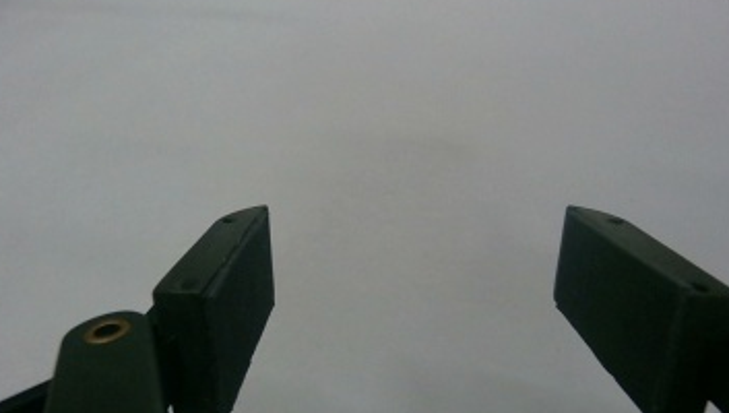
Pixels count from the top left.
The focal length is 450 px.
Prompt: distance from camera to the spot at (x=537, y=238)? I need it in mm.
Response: ~182 mm.

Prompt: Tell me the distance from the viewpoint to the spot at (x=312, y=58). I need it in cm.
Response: ~25.9 cm.

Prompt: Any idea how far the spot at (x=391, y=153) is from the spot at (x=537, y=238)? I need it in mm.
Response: ~77 mm.

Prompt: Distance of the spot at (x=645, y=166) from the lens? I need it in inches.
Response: ~7.6 in.

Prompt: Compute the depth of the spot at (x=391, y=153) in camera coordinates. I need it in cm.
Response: ~21.5 cm.

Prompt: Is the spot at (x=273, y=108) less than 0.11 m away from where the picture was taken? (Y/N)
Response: N.

